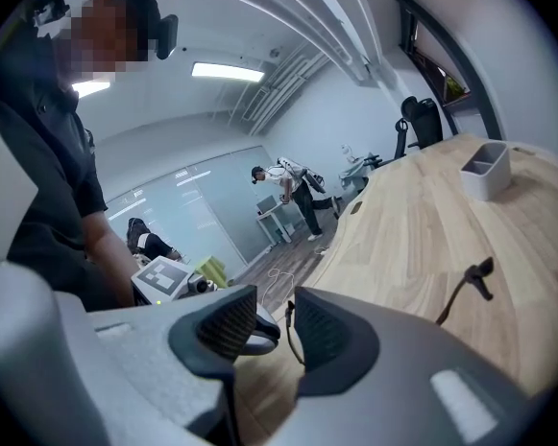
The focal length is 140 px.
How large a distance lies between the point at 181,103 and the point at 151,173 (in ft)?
4.858

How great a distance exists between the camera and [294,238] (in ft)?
9.934

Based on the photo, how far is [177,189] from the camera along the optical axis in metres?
2.357

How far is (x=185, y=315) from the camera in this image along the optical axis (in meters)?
0.055

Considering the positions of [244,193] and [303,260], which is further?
[244,193]

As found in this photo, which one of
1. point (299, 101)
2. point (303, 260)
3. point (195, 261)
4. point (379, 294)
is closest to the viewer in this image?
point (379, 294)

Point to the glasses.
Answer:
(473, 275)

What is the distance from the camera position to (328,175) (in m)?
3.244

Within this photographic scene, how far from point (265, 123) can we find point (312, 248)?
3.289 meters

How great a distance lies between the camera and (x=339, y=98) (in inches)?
87.25

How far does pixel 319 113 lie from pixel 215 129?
2.454m

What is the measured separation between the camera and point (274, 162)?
12.732 feet

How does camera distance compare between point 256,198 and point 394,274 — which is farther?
point 256,198

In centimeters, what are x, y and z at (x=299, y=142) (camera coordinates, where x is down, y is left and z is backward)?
(-198.0, -50.4, -324.5)

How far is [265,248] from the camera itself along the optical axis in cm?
323.3

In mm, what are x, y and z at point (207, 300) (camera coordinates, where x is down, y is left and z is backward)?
(43, 39, -70)

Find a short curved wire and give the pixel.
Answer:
(288,333)

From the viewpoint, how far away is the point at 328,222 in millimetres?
2760

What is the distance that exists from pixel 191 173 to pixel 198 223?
3.452 ft

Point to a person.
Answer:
[298,192]
